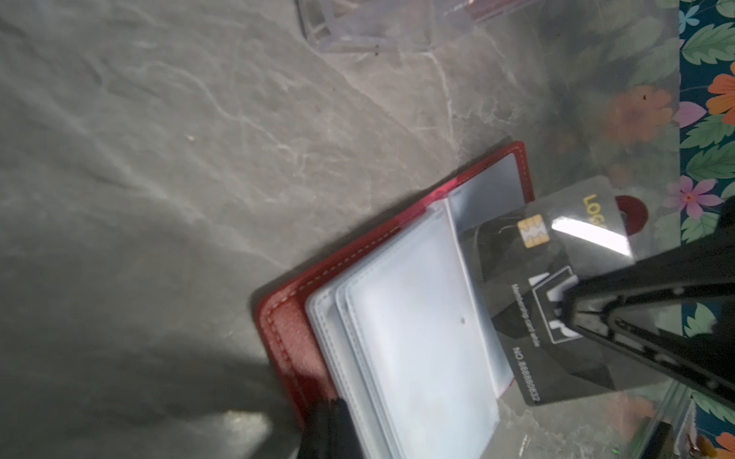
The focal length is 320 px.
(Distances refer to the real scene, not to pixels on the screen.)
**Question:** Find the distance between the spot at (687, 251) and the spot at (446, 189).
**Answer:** 86 mm

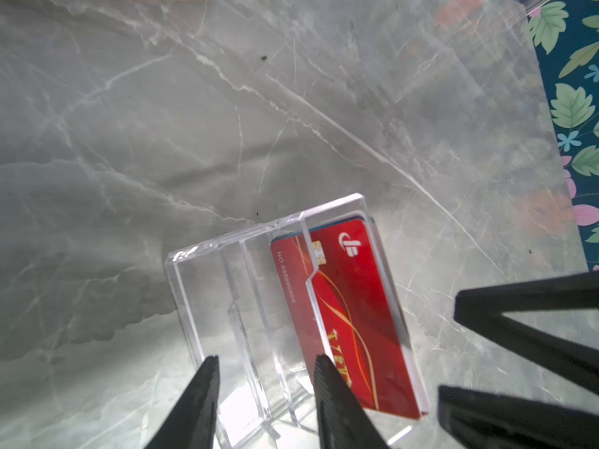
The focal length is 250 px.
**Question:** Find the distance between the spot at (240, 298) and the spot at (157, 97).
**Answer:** 125 mm

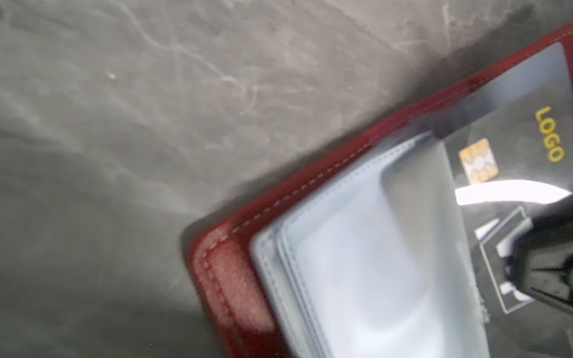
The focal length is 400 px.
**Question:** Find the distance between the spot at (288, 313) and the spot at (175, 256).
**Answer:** 30 mm

